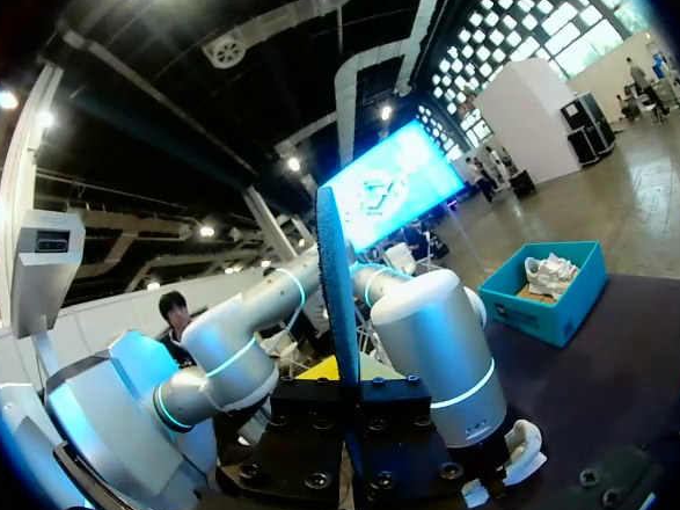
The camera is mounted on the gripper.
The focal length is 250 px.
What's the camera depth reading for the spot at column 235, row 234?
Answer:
6.65 meters, roughly.
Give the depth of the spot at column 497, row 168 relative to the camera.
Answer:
Depth: 5.47 meters.
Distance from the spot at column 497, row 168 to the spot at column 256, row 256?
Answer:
Close to 7.38 meters.
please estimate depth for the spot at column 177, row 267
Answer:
I'd estimate 5.45 meters.
